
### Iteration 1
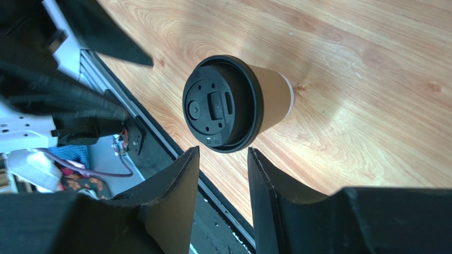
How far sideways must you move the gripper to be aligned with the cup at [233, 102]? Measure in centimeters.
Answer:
0.8 cm right

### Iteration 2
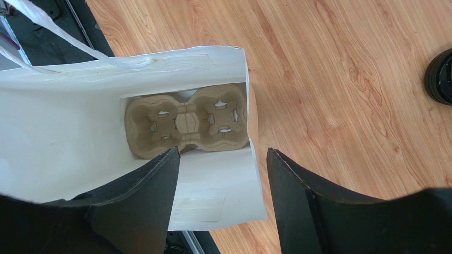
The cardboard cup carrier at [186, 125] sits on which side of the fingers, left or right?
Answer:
left

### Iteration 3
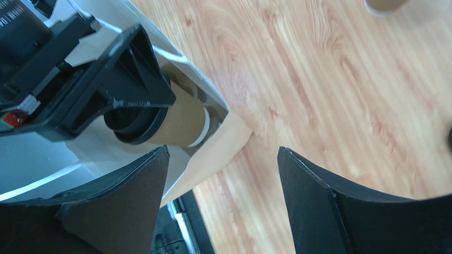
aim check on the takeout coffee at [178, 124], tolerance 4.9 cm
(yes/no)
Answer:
no

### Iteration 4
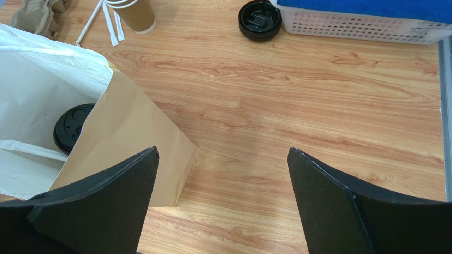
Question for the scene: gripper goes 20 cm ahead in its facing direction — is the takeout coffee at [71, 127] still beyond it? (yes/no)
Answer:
no
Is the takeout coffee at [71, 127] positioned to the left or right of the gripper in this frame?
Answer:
left
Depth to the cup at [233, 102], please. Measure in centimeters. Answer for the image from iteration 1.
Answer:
approximately 17.5 cm
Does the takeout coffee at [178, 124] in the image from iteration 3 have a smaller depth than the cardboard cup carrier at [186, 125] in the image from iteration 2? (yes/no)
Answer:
yes
